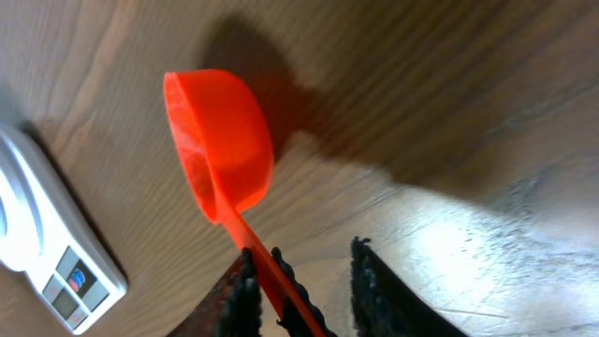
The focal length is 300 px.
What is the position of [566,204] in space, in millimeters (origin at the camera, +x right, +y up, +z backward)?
(88, -12, -98)

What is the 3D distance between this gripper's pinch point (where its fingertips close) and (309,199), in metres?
0.06

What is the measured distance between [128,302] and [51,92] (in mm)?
198

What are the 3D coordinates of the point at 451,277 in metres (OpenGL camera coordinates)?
(0.063, -0.045, -0.123)

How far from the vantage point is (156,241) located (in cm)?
22.9

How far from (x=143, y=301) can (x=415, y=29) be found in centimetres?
29.0

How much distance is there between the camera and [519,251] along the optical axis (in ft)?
0.35

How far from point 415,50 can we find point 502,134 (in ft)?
0.14

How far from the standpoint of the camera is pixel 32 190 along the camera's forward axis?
0.874 ft

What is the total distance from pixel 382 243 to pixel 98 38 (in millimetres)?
219

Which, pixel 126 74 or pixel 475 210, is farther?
pixel 126 74

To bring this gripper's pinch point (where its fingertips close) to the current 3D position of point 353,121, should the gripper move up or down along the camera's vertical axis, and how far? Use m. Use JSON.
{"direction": "up", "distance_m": 0.054}

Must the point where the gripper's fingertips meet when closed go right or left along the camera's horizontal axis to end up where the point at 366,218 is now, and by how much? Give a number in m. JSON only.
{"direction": "right", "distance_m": 0.031}

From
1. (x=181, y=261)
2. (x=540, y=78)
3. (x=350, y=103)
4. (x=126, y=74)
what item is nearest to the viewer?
(x=540, y=78)

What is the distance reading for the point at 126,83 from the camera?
19.8 centimetres

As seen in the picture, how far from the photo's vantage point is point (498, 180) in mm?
106

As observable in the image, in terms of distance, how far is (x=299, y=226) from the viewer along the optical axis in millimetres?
156

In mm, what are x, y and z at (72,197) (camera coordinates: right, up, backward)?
(-211, -29, -283)

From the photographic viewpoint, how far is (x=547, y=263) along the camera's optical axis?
105 millimetres

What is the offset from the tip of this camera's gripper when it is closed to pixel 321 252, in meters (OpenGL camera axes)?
(0.013, -0.008, -0.058)

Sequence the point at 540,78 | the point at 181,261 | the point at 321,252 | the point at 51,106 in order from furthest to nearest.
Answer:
the point at 51,106
the point at 181,261
the point at 321,252
the point at 540,78

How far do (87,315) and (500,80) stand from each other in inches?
15.24

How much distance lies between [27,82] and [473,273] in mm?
367

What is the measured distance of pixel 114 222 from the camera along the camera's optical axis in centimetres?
25.5

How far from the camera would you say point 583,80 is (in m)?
0.09

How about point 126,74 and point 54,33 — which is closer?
point 126,74

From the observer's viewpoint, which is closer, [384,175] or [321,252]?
[384,175]
